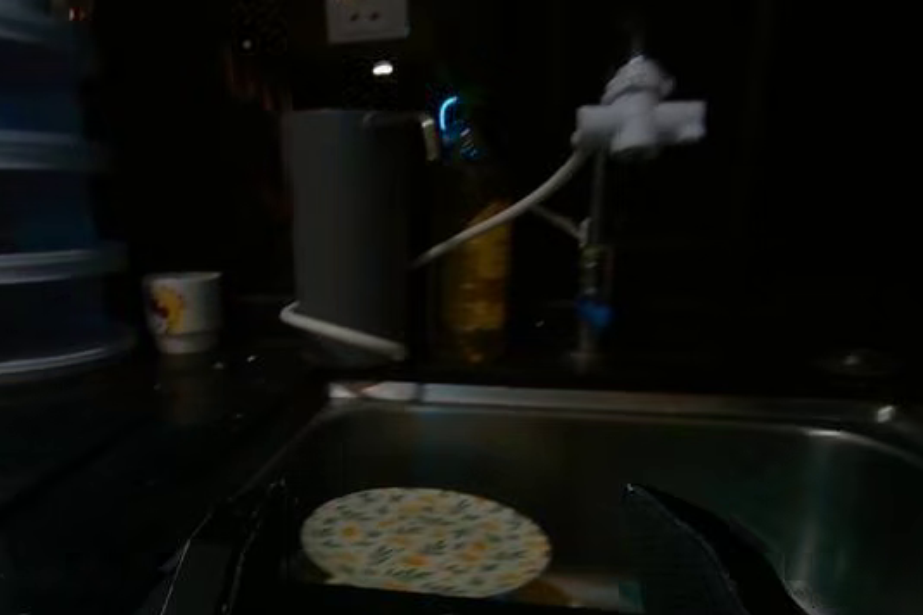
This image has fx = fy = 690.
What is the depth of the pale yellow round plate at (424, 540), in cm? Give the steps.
Real size ≈ 19.4 cm
Opposite edges: (303, 529), (549, 552)
Apparent size = √((549 − 303)² + (552 − 529)²) = 247 px
Distance = focal length × real size ÷ apparent size = 690 × 19.4 ÷ 247 = 54.2 cm
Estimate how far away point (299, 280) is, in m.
0.690
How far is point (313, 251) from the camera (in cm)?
66.6
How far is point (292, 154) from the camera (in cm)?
64.8
